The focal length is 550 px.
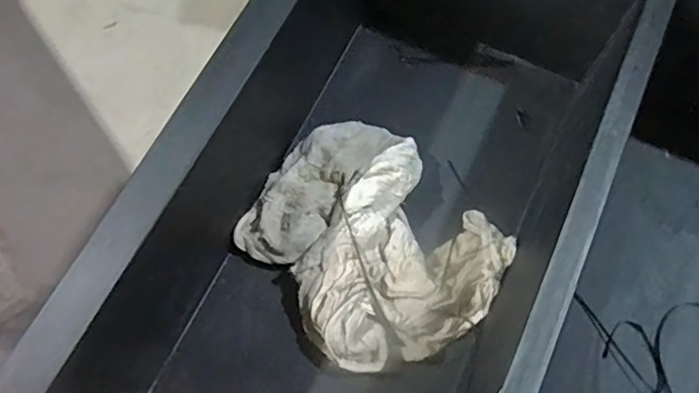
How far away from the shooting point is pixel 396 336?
0.46 metres

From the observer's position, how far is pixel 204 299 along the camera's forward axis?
0.50m

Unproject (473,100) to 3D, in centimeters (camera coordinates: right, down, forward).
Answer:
(12.6, -9.7, 55.8)

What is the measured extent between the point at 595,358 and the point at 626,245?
0.359ft

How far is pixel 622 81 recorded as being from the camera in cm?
39.2

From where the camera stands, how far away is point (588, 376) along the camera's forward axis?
1.536ft

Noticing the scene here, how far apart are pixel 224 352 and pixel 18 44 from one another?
4.939ft

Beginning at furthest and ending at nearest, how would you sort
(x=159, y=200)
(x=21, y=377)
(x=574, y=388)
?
(x=574, y=388), (x=159, y=200), (x=21, y=377)

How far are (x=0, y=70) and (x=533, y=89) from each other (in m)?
1.55

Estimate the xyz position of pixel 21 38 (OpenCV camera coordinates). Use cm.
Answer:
(-92.8, -45.0, 160.6)

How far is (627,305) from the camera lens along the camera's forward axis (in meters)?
0.49

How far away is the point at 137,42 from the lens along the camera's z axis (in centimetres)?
153.1

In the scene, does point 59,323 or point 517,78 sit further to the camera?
point 517,78

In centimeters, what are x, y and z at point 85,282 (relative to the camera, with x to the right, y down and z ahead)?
(-15.9, 5.2, 34.1)

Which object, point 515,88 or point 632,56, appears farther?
point 515,88

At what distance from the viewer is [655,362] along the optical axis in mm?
472

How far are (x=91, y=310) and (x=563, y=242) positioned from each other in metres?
0.29

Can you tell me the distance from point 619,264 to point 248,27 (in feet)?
1.25

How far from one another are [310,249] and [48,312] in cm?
19.9

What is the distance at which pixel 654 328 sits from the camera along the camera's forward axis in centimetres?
48.2

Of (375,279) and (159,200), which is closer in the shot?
(159,200)

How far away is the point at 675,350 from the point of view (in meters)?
0.48

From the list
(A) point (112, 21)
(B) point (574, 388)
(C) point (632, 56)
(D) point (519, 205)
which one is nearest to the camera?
(C) point (632, 56)
